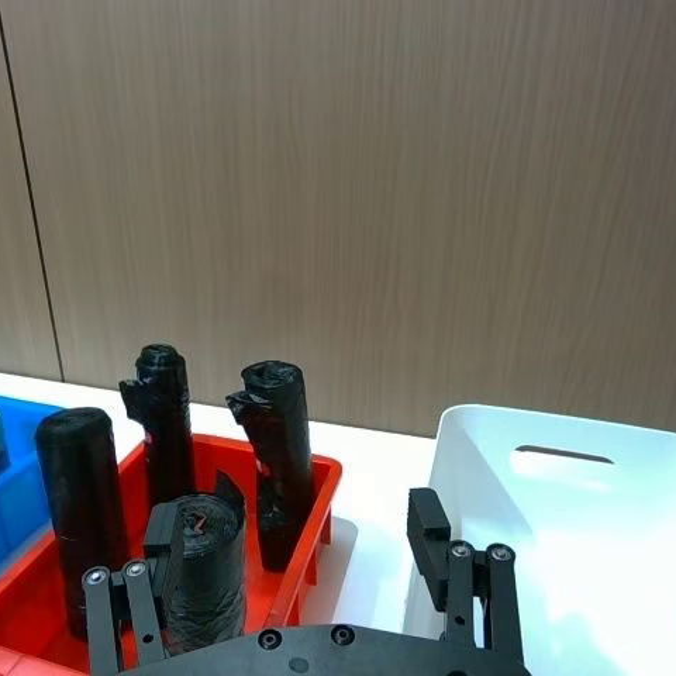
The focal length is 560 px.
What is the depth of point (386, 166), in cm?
53.9
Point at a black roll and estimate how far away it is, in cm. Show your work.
Location: (76, 449)
Endpoints: (54, 526), (122, 516)
Size in pixels = sqrt((122 - 54)^2 + (526 - 516)^2) = 69 px
Actual size ≈ 4.1 cm
Distance = focal length * actual size / size in pixels = 560 * 4.1 / 69 = 33.3 cm
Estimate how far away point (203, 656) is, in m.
0.110
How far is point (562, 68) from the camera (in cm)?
46.7
